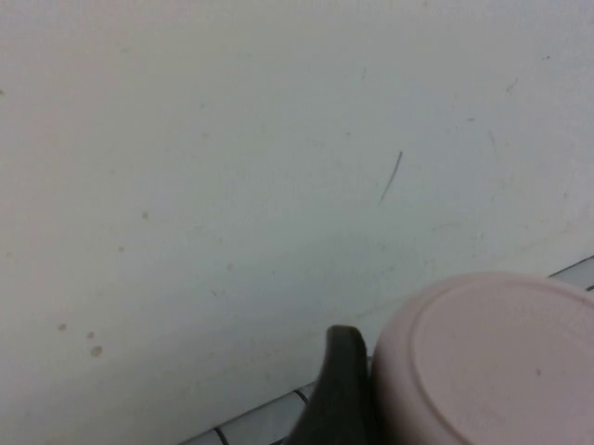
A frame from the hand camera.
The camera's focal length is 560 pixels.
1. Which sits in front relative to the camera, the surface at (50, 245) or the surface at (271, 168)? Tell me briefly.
That would be the surface at (50, 245).
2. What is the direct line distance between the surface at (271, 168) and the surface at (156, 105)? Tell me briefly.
About 0.061 m, straight-line.
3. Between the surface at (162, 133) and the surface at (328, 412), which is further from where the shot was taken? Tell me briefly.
My answer is the surface at (162, 133).
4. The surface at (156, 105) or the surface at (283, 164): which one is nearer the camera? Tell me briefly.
That would be the surface at (156, 105).
